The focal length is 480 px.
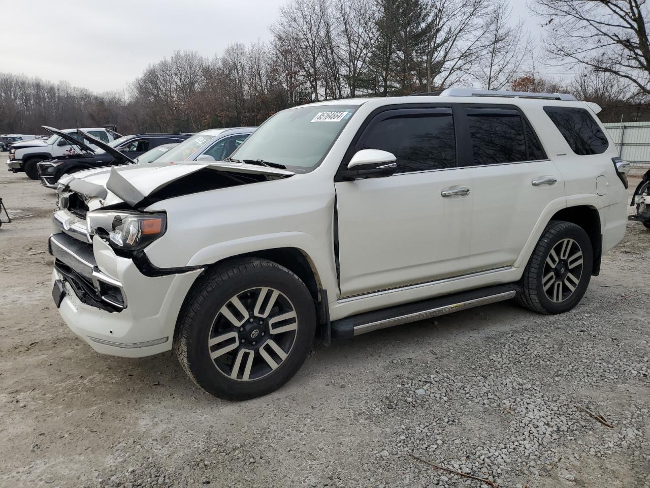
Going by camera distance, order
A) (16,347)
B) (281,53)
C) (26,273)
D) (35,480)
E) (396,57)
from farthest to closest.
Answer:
(281,53) > (396,57) > (26,273) > (16,347) > (35,480)

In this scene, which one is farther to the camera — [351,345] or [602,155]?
[602,155]

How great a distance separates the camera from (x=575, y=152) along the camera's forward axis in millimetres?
4520

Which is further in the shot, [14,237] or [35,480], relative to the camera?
[14,237]

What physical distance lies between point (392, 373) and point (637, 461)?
1.50 m

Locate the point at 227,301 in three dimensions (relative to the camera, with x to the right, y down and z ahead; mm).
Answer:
(-583, 341, 2891)

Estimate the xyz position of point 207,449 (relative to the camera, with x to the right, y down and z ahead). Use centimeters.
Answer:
(-64, 112, 264)

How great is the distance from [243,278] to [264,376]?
0.68m

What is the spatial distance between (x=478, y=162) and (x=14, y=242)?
7474mm

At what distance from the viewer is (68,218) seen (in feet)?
11.6

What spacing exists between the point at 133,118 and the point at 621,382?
7131 centimetres

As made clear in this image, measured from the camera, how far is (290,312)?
10.2 ft

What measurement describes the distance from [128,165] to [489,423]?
3200 millimetres

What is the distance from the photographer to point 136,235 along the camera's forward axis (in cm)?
266

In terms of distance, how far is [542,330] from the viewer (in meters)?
4.23

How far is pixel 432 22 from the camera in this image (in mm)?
22766

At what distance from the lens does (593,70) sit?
24.9 m

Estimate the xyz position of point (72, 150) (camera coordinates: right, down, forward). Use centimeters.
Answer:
(-827, -306, 1589)

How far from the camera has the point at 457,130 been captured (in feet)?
12.7

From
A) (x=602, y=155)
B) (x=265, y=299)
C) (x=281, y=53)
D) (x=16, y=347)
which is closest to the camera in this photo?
(x=265, y=299)

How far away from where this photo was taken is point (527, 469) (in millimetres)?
2475

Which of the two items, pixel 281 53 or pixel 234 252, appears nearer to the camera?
pixel 234 252

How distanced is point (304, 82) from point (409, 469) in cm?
2912
